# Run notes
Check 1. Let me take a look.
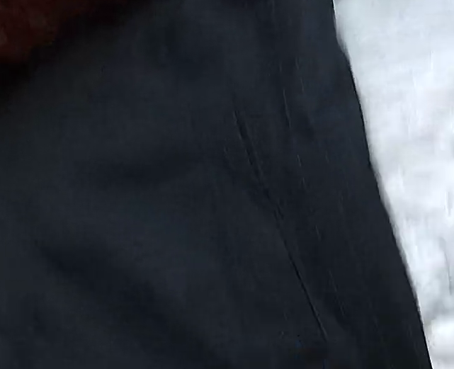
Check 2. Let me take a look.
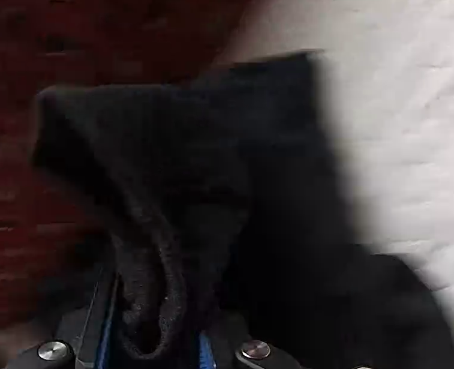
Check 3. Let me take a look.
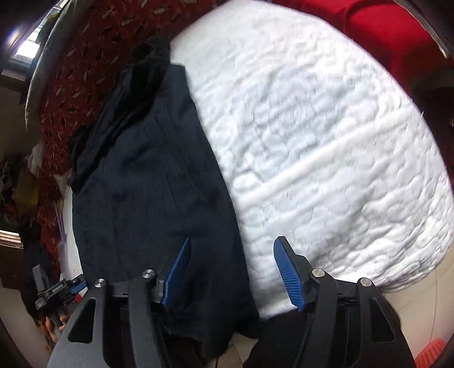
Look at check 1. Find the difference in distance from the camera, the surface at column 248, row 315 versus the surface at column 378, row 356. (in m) 0.028 metres.
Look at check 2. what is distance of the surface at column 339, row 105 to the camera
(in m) 0.218 metres.
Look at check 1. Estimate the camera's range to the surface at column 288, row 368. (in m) 0.160 metres.
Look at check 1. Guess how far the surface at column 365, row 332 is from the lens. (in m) 0.154 metres.
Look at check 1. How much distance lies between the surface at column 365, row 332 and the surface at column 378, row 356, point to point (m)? 0.011 metres.
